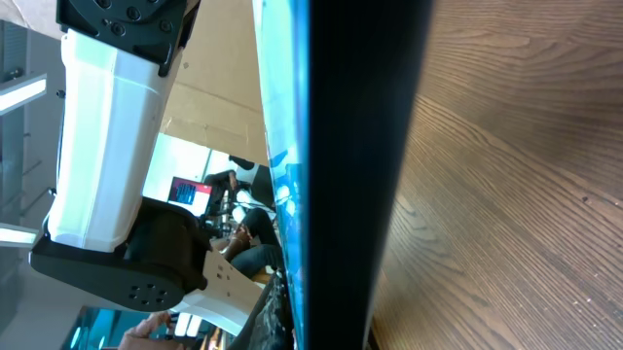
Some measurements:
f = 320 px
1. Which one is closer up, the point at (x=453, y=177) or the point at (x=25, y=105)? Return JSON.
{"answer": "point at (x=453, y=177)"}
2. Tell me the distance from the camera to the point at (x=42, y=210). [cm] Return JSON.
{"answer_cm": 419.0}
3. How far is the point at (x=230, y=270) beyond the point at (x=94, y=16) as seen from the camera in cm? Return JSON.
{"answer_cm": 19.9}
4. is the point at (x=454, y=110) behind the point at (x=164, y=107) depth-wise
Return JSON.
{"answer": true}
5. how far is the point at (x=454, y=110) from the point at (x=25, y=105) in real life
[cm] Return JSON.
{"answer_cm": 492.0}
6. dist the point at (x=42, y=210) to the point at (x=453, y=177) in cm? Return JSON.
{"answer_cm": 533.6}
